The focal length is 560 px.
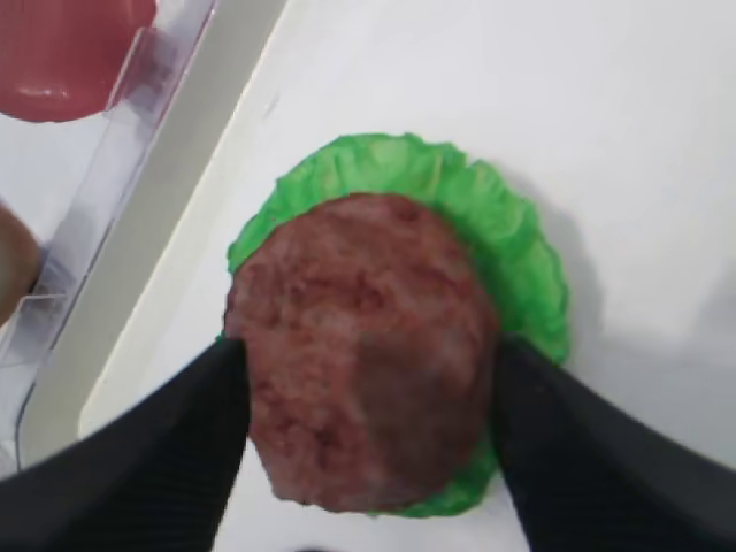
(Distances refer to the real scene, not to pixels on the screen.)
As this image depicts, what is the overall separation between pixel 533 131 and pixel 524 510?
114 mm

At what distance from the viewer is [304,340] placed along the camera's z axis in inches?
5.50

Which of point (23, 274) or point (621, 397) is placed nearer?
point (621, 397)

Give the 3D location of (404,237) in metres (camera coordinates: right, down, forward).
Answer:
(0.008, -0.005, 0.143)

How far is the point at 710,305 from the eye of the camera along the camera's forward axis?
15.3cm

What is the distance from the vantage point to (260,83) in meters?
0.228

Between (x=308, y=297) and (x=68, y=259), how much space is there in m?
0.199

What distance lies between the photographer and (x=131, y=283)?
252 millimetres

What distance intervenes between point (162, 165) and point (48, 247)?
0.108 metres

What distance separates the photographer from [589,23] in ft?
0.553

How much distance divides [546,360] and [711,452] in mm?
83

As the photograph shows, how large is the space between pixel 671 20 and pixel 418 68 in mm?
77

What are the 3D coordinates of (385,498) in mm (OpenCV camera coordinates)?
(4, 60, 140)

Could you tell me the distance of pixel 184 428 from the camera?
0.084 metres

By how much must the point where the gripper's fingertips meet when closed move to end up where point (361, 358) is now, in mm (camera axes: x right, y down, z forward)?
(-2, -1, 12)

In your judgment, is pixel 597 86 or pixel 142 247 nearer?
pixel 597 86

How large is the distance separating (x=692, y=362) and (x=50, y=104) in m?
0.248

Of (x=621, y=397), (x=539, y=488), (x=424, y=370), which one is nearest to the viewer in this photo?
(x=539, y=488)

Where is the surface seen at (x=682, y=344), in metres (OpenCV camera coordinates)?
(0.086, 0.024, 0.156)

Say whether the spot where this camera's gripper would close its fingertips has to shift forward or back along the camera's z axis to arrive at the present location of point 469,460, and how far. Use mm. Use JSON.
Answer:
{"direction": "forward", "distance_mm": 29}

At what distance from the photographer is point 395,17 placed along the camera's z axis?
0.199 metres

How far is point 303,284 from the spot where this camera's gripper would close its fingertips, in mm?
32

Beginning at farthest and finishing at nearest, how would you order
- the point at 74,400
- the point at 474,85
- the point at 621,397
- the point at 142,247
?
the point at 74,400 > the point at 142,247 > the point at 474,85 > the point at 621,397

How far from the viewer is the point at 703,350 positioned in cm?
15.4

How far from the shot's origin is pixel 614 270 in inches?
6.47

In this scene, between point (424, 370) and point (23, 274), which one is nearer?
point (424, 370)

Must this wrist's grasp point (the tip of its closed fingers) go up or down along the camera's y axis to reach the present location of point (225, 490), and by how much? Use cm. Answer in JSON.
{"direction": "down", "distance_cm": 1.9}
